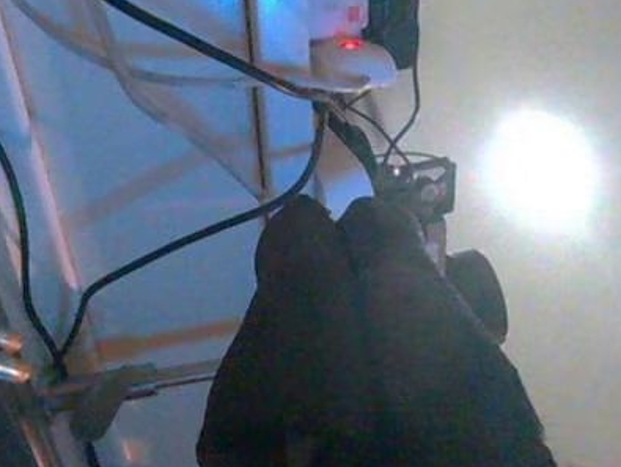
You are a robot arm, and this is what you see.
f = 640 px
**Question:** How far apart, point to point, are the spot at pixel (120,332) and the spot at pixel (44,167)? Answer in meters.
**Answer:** Looks like 0.16 m.

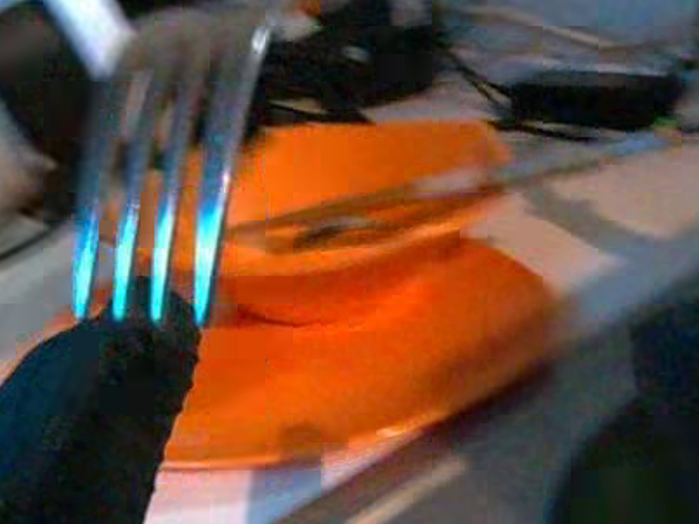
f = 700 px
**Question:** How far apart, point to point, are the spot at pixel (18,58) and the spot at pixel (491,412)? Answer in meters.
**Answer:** Looks like 0.19 m.

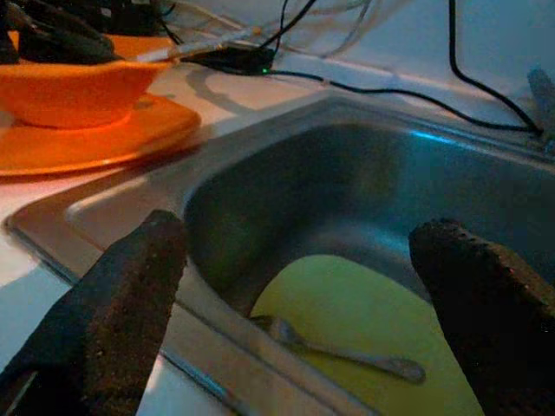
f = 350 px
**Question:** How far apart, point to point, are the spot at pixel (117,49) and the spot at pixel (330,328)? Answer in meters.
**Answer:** Looks like 0.35 m.

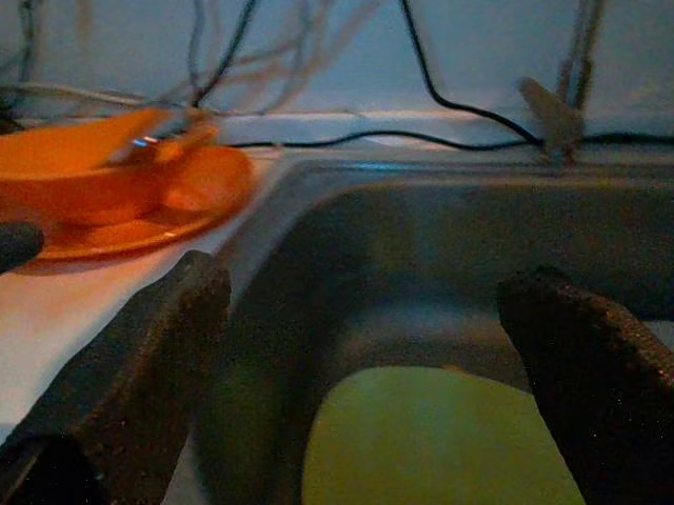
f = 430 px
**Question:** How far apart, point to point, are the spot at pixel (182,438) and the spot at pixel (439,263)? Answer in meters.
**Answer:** Looks like 0.38 m.

